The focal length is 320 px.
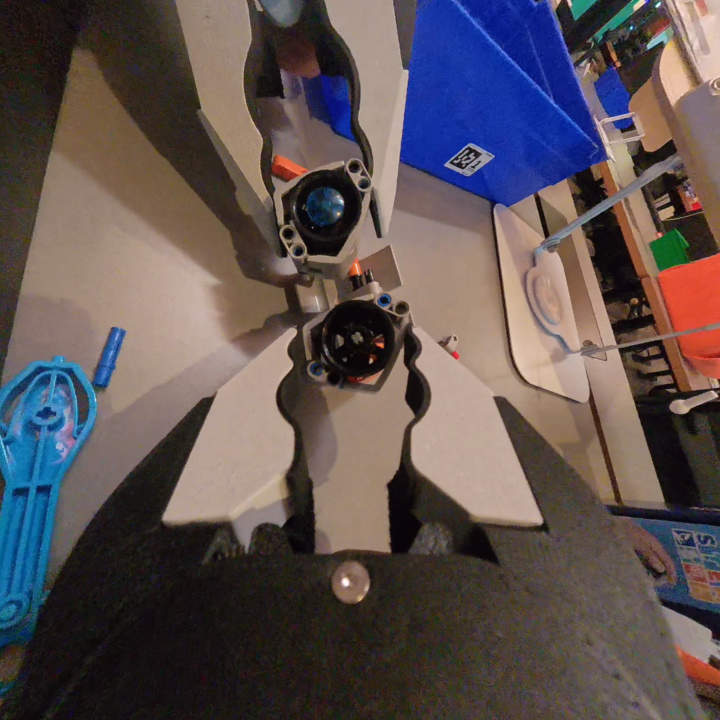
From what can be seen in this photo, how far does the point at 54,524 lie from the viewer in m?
0.106

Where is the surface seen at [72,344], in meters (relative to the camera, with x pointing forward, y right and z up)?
(0.121, -0.110, 0.006)

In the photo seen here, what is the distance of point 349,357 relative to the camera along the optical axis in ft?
0.434

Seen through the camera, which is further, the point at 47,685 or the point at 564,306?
the point at 564,306

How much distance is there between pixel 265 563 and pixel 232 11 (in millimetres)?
171

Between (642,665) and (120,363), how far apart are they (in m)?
0.165

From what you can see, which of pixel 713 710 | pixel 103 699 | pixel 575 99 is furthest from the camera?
pixel 575 99

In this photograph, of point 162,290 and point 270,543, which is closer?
point 270,543

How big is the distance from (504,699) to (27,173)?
198 mm

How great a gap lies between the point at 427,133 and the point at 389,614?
0.311 m

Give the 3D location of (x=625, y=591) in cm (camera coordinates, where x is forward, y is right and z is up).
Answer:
(5.3, 4.3, -3.7)

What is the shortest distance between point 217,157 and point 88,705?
21.6cm

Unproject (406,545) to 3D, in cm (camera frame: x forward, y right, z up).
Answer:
(18.8, 2.7, -10.8)

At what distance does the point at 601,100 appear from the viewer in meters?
1.896

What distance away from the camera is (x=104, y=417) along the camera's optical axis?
0.121 m

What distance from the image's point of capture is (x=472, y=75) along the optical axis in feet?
0.705

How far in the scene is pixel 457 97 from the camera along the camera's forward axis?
0.231 metres

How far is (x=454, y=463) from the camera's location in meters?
0.073

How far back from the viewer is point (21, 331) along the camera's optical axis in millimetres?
114

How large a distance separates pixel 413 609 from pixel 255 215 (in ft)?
0.512

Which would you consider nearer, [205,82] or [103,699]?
[103,699]

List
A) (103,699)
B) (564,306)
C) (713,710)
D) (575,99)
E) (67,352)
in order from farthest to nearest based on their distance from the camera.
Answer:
(564,306), (575,99), (713,710), (67,352), (103,699)

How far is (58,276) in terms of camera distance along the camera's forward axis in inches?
4.88
